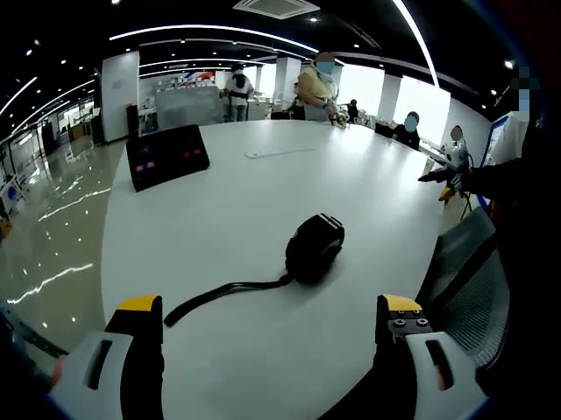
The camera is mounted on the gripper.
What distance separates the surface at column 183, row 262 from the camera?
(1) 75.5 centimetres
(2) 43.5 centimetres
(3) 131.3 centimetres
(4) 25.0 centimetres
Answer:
(4) 25.0 centimetres
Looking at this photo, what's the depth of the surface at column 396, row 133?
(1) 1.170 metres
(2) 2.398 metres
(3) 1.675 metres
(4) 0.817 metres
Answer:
(3) 1.675 metres
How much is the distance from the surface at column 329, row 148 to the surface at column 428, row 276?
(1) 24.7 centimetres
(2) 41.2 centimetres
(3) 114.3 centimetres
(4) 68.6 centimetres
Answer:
(4) 68.6 centimetres
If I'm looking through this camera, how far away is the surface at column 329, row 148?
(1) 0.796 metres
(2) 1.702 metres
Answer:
(1) 0.796 metres
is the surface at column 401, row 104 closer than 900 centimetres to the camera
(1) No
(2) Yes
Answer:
(2) Yes
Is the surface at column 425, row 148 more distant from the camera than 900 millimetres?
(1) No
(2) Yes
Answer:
(2) Yes
